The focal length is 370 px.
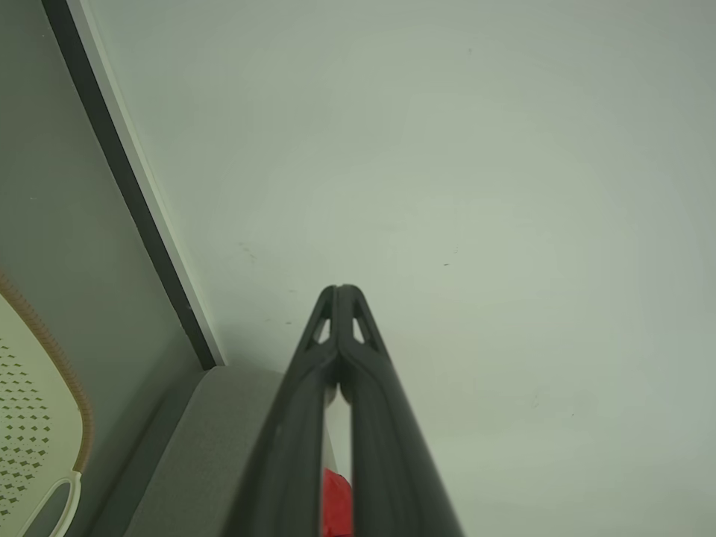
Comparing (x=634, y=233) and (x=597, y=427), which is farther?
(x=597, y=427)

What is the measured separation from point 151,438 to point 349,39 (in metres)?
0.75

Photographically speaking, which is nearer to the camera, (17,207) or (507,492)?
(17,207)

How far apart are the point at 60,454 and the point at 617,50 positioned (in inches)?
34.54

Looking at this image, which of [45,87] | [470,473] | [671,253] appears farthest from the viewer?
[470,473]

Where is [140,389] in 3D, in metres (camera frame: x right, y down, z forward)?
(-0.441, 0.247, 0.687)

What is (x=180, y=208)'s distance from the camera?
62.8 cm

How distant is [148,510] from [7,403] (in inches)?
11.28

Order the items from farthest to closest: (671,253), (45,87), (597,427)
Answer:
(597,427) > (671,253) > (45,87)

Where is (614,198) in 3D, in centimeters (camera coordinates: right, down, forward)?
(43.7, -11.8, 62.5)

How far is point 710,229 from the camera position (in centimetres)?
61.4

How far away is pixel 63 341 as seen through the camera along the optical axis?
517 millimetres

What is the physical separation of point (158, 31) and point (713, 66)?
0.78 metres

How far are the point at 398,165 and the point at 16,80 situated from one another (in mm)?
567

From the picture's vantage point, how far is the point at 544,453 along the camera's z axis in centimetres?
94.6

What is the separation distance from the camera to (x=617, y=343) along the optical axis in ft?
2.50

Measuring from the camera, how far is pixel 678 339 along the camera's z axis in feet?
2.35

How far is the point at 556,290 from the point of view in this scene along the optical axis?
0.73m

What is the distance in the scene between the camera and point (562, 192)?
625 millimetres

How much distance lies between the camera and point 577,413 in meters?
0.87

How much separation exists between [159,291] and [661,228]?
3.201 ft

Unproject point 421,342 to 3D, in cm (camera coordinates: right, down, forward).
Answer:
(14.6, 16.8, 81.0)

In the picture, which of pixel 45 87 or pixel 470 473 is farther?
pixel 470 473
